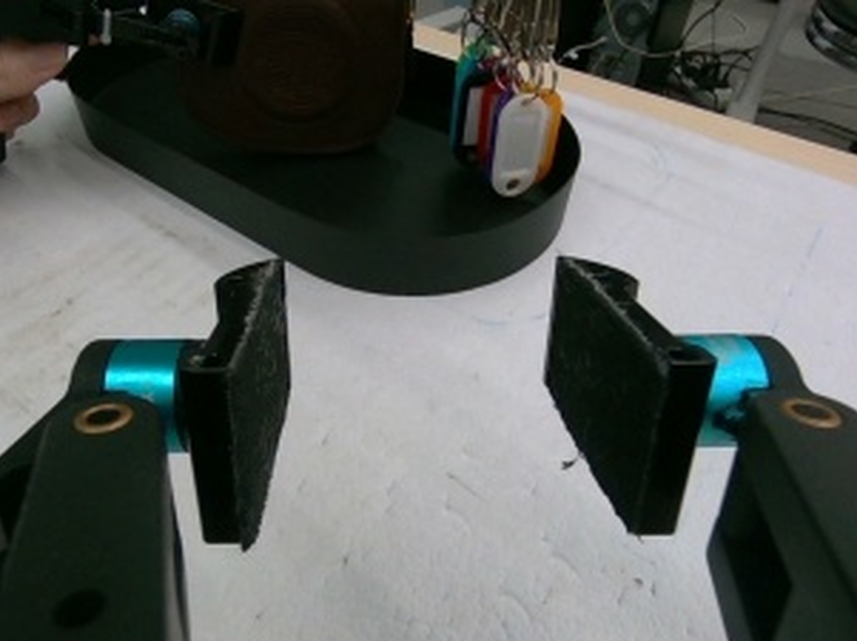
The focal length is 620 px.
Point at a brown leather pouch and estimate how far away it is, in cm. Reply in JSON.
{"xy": [300, 98], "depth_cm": 29.6}
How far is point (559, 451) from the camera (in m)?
0.204
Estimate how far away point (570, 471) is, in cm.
19.9
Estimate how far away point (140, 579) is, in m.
0.052
